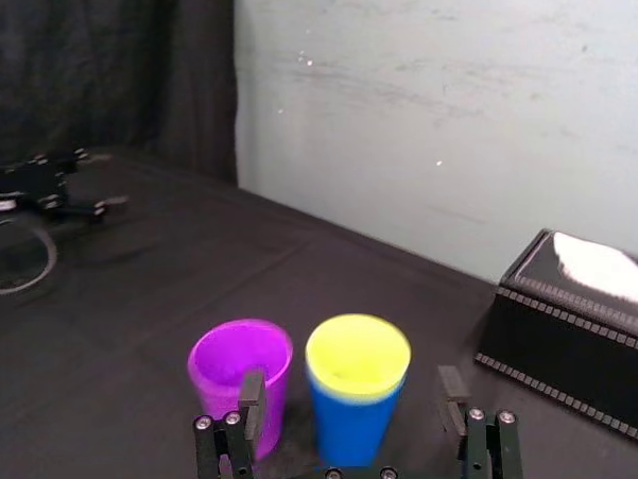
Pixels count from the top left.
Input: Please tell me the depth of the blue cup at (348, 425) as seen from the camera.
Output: Approximately 24.9 centimetres.
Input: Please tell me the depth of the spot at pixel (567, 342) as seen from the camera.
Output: Approximately 31.2 centimetres.
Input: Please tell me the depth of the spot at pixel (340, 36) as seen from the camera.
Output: Approximately 79.9 centimetres.
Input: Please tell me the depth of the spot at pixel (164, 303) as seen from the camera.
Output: Approximately 44.0 centimetres.
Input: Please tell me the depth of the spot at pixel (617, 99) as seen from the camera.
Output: Approximately 56.3 centimetres.
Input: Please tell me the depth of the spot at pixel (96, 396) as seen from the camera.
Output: Approximately 33.1 centimetres.
